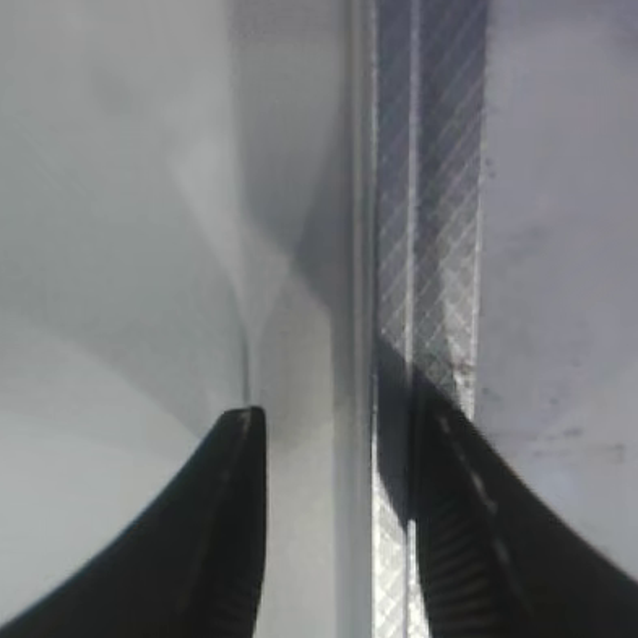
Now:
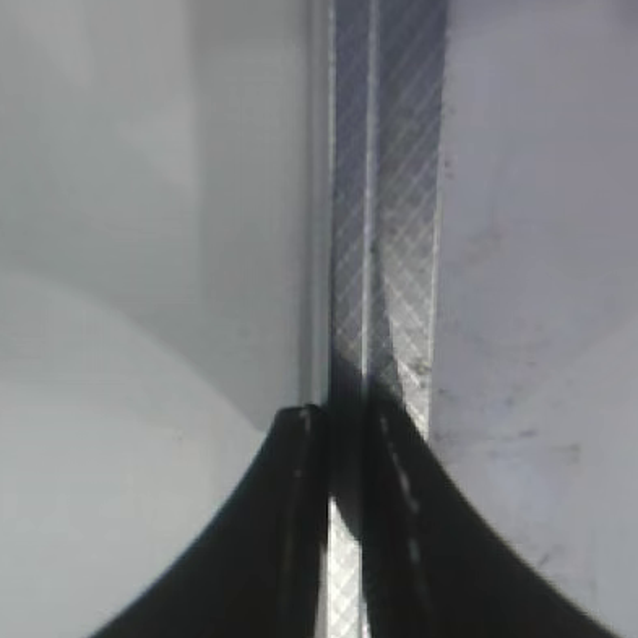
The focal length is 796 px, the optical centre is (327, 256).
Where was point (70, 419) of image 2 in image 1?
[111, 427]
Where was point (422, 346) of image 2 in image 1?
[466, 345]
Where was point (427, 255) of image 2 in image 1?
[469, 254]
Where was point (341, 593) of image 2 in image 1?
[387, 595]
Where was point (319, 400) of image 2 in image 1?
[361, 399]
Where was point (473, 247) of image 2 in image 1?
[510, 247]
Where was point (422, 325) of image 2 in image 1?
[465, 324]
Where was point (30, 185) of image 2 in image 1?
[71, 194]
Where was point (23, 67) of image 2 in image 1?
[64, 77]
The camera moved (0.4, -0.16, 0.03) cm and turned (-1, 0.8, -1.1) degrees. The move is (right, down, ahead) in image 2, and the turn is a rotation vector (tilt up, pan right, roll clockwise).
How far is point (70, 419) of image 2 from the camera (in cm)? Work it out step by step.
Same point in image 1: (111, 427)
Lens distortion: small
Corrected for the turn = (111, 427) rotated by (1, -0.8, 1.1) degrees = (97, 409)
Disparity in x = 97 - 70 = 27 px
Pixels from centre = 97 - 327 = -230 px
Depth = (focal length * move right - pixels from centre * move ahead) / disparity = (796 * 0.4 - (-230) * 0.03) / 27 = (318.4 - (-6.9)) / 27 = 325.3 / 27 = 12.0 cm
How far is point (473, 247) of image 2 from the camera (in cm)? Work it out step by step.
Same point in image 1: (510, 247)
Lens distortion: small
Corrected for the turn = (510, 247) rotated by (1, -0.8, 1.1) degrees = (499, 237)
Disparity in x = 499 - 473 = 26 px
Pixels from centre = 499 - 327 = 172 px
Depth = (focal length * move right - pixels from centre * move ahead) / disparity = (796 * 0.4 - 172 * 0.03) / 26 = (318.4 - 5.16) / 26 = 313.24 / 26 = 12.0 cm
